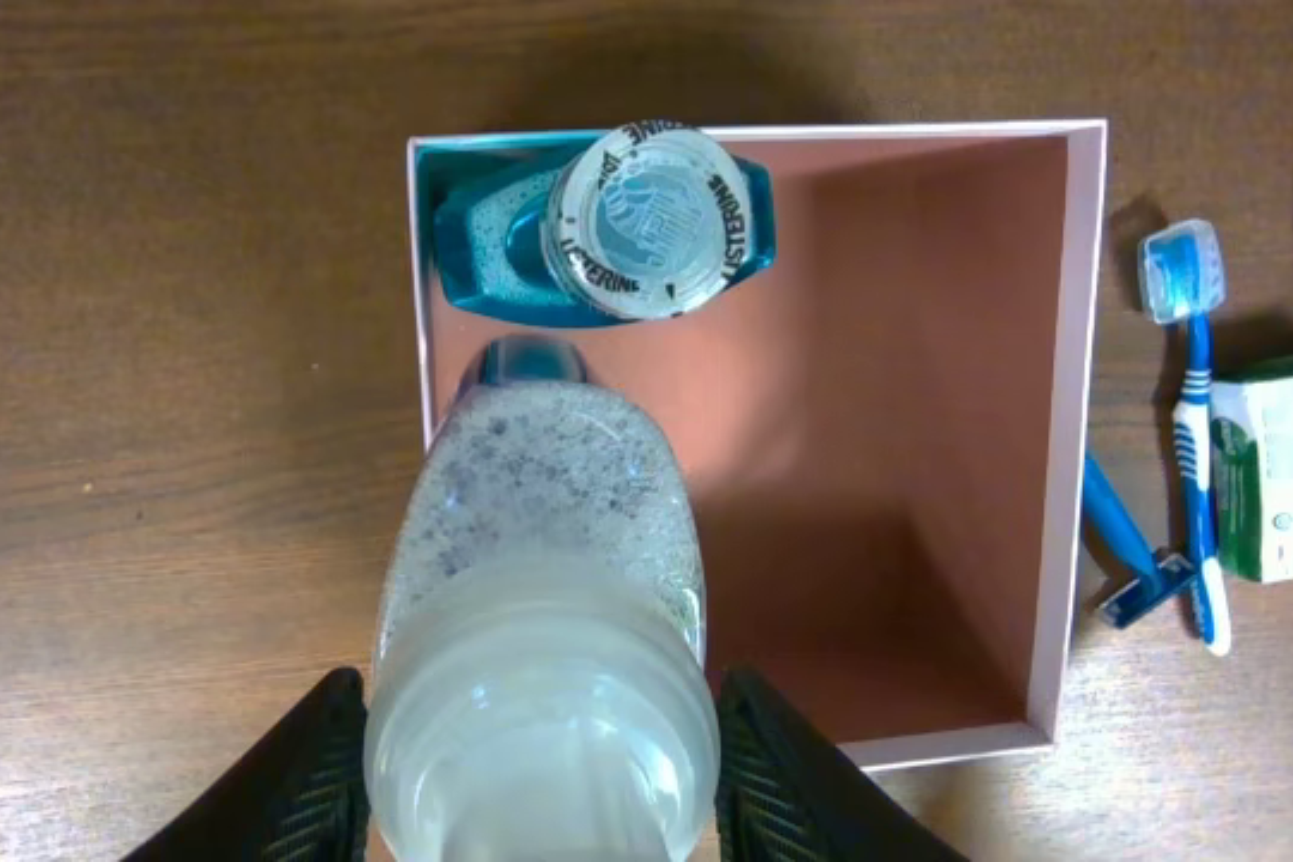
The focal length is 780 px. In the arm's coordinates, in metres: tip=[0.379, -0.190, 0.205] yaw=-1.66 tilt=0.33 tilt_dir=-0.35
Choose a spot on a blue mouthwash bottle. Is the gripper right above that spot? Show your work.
Blue mouthwash bottle: at (609, 231)
Spot straight below the gripper: (542, 707)
Error right in the picture ≈ 0.013 m
Error up in the picture ≈ 0.061 m
Picture right, in the arm's axes = (cos(yaw), sin(yaw)) = (cos(-1.66), sin(-1.66)) = (-0.089, -0.996)
Picture up, in the arm's axes = (-sin(yaw), cos(yaw)) = (0.996, -0.089)
Move = error right * picture right + error up * picture up = 0.013 * (-0.089, -0.996) + 0.061 * (0.996, -0.089) = (0.060, -0.018) m
Goal = tip + move = (0.379, -0.190) + (0.060, -0.018) = (0.439, -0.208) m
Length of the move = sqrt(0.060^2 + (-0.018)^2) = 0.063 m
Lined up (within 0.02 m)? 0.063 >= 0.02, so no
